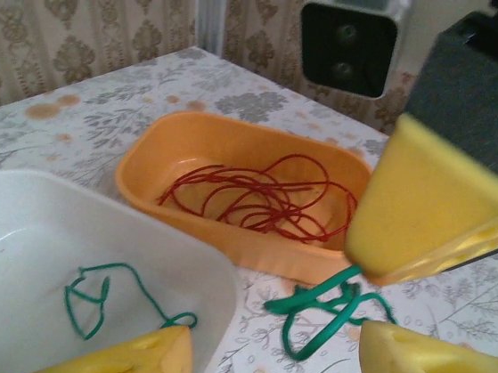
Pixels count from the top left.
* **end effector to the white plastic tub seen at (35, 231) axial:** 20.5 centimeters
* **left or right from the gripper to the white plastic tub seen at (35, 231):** Left
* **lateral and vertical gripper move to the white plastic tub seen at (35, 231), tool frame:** Left 21.7 centimeters, down 8.0 centimeters
